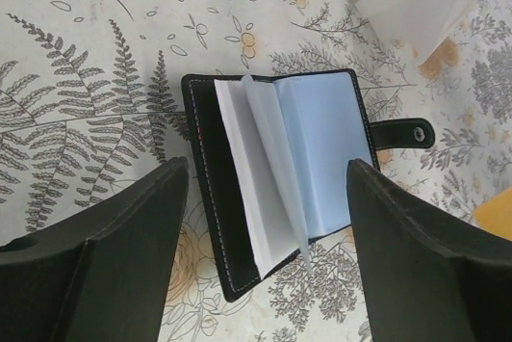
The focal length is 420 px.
forward reach from the jaw tips to the black card holder at [403, 132]	95 millimeters.
lateral move to align with the black card holder at [403, 132]	Right: 92 millimeters.
